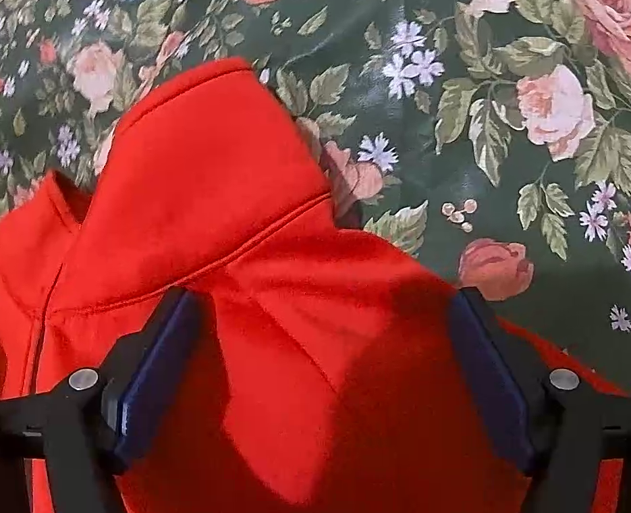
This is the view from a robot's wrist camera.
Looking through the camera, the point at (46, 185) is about 20.6 centimetres away.
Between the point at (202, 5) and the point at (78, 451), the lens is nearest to the point at (78, 451).
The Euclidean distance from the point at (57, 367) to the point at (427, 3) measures 19.0 centimetres.
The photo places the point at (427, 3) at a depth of 13.4 centimetres.
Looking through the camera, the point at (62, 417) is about 6.6 centimetres away.
